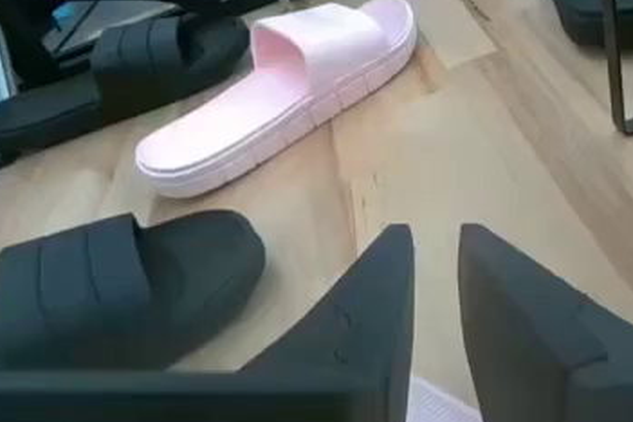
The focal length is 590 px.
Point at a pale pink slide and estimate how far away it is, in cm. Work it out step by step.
Location: (332, 49)
Edge pixels: (139, 169), (404, 0)
Size in the image = sqrt((404 - 139)^2 + (169 - 0)^2) = 314 px
Actual size ≈ 24.8 cm
Depth = focal length * actual size / size in the image = 590 * 24.8 / 314 = 46.6 cm
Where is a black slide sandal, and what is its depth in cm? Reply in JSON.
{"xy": [201, 256], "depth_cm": 30.4}
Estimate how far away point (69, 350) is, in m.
0.26
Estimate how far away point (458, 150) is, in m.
0.35
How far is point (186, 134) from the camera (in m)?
0.42
